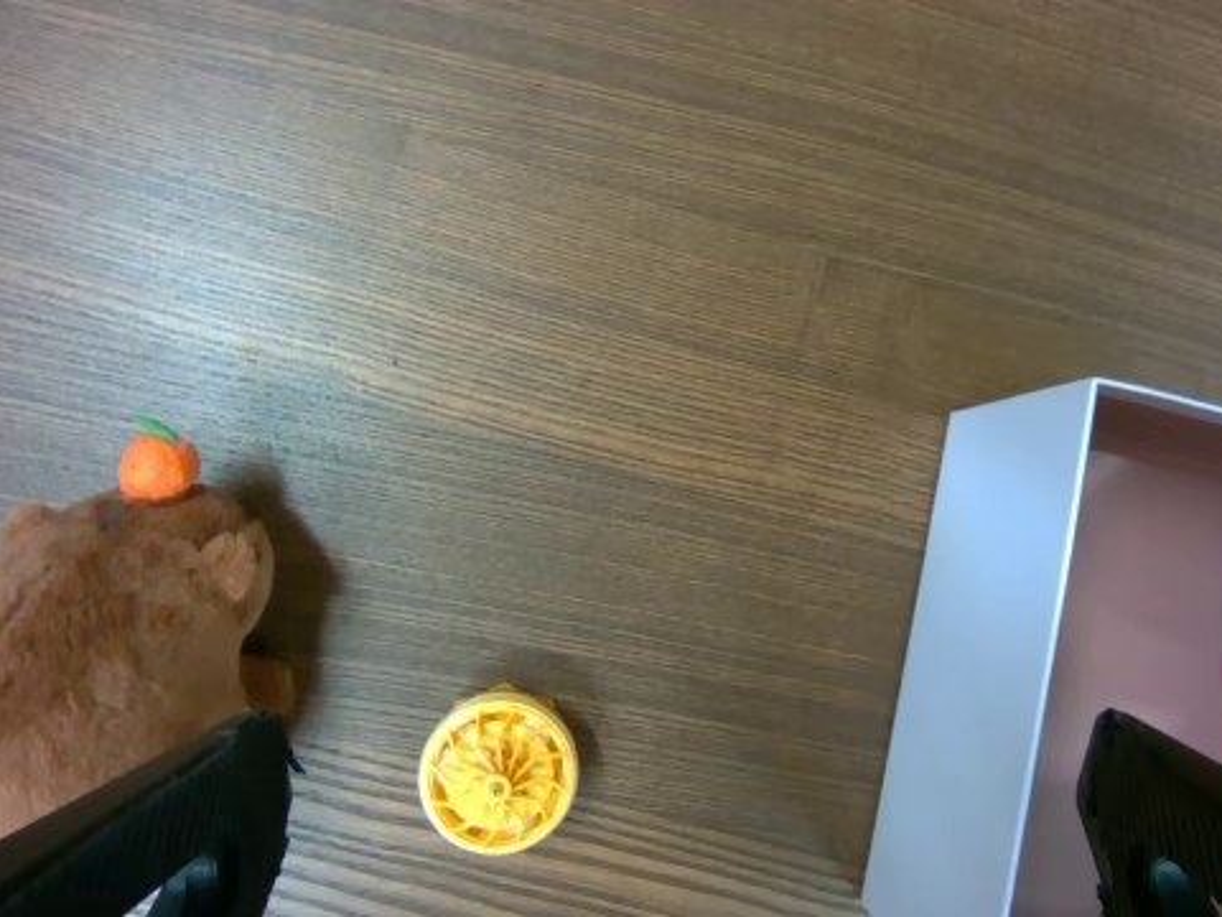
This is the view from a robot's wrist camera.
In the real world, how wide is the yellow disc?
Answer:
~5.2 centimetres
Which one is deeper in the image, the brown plush or the yellow disc?
Answer:
The yellow disc
